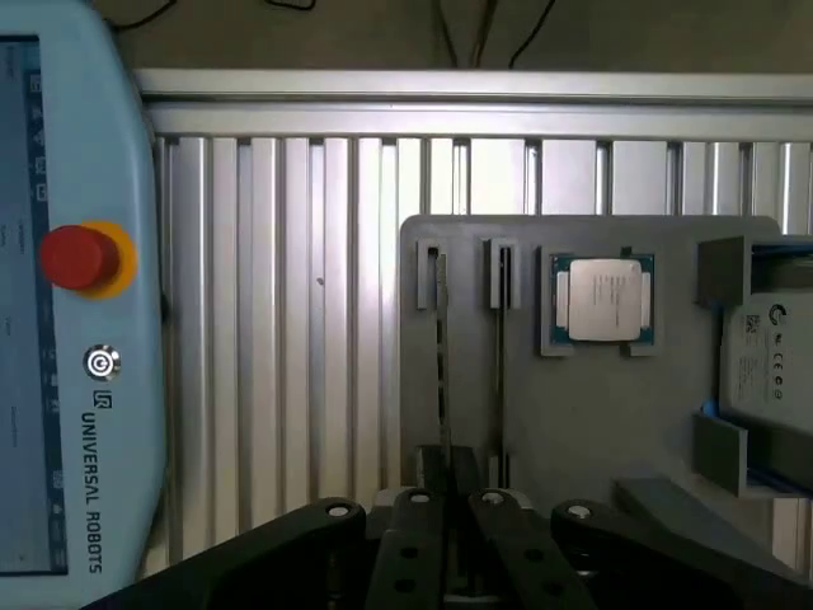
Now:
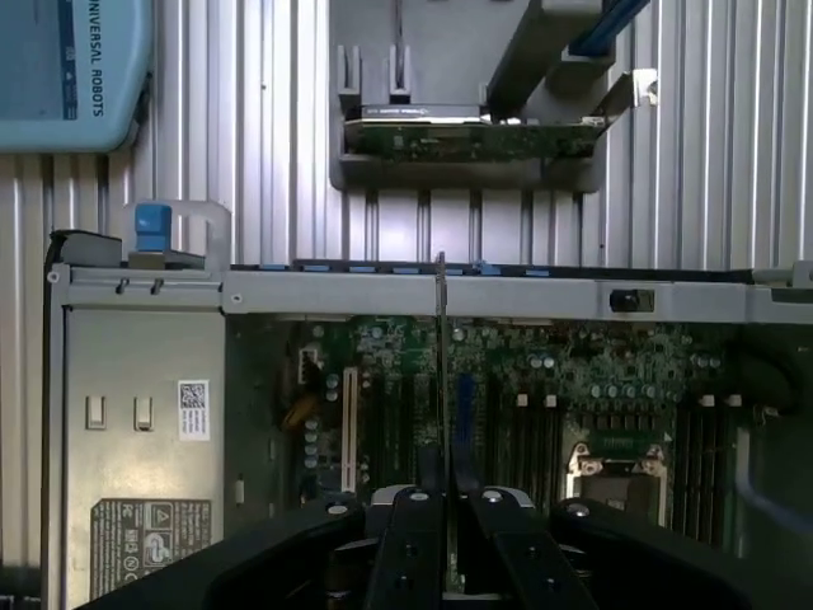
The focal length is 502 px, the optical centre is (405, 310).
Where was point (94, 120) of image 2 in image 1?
[90, 576]
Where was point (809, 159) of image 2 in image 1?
out of view
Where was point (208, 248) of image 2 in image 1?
out of view
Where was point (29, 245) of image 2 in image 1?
out of view
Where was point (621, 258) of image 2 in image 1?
out of view
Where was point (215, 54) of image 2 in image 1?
[248, 425]
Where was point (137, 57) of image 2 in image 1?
[146, 492]
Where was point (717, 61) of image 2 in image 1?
out of view
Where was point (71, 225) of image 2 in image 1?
out of view
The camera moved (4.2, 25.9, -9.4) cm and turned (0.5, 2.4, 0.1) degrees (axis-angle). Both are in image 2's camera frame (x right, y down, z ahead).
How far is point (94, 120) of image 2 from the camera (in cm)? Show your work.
Match in image 1: (90, 576)
Lens distortion: small
Corrected for the turn = (90, 576) rotated by (-0.5, -2.4, -0.1) degrees = (59, 590)
Disparity in y = 590 - 120 = 470 px
Pixels from centre = 590 - 310 = 280 px
Depth = (focal length * move down - pixels from centre * move ahead) / disparity = (502 * 25.9 - 280 * (-9.4)) / 470 = (13001.8 - (-2632)) / 470 = 15633.8 / 470 = 33.3 cm
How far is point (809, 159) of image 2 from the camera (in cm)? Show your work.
Match in image 1: out of view, so can't triangulate
Estimated depth: about 39.2 cm
